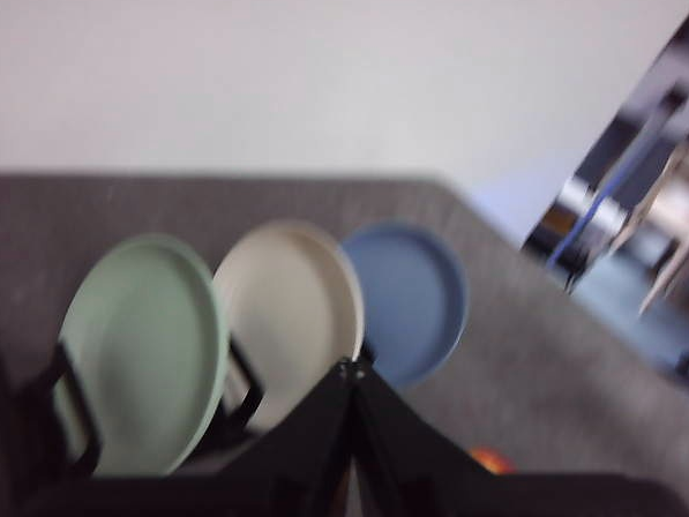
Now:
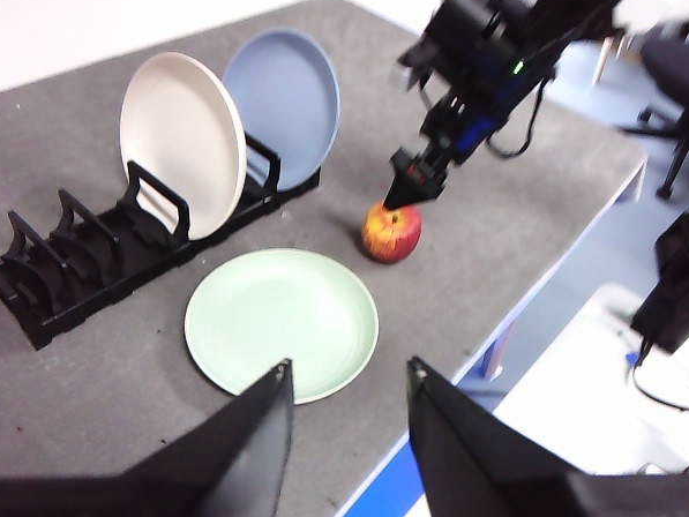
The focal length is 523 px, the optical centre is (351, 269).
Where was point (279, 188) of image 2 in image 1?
hidden
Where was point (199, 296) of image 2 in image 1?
hidden
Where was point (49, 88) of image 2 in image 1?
[145, 182]
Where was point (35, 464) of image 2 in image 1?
out of view
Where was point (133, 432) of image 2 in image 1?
out of view
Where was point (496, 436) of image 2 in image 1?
on the gripper
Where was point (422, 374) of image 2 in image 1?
on the gripper
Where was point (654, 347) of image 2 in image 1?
out of view
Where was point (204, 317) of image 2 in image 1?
out of view
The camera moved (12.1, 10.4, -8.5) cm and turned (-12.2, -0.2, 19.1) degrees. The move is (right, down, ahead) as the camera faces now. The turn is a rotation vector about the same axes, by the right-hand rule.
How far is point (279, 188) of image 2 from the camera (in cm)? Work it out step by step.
In image 1: hidden, so can't triangulate
Depth by eye ≈ 68.1 cm
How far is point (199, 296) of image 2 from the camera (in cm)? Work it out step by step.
In image 1: hidden, so can't triangulate
Depth by eye ≈ 55.8 cm
